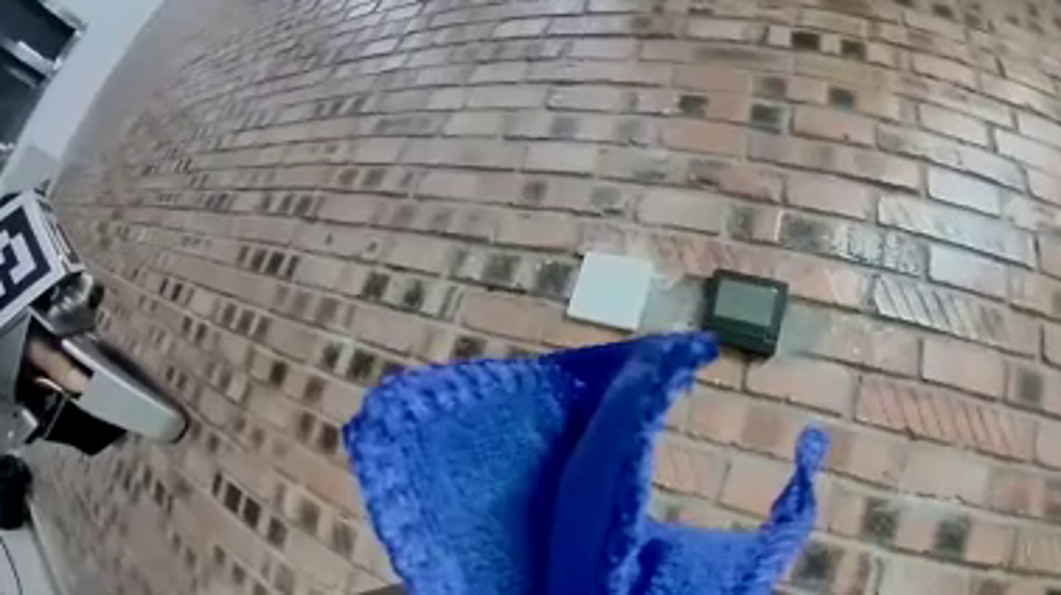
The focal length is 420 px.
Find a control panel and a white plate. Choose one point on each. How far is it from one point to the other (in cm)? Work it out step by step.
Control panel: at (748, 315), depth ≈ 45.8 cm
White plate: at (613, 293), depth ≈ 50.7 cm
Difference across the image ≈ 15.3 cm
Depth difference = 50.7 - 45.8 = 4.9 cm
Straight-line distance = √(difference across the image² + depth difference²) = √(15.3² + 4.9²) = 16.1 cm
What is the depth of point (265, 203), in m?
0.74
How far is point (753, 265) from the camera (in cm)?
48.3
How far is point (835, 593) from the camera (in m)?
0.38
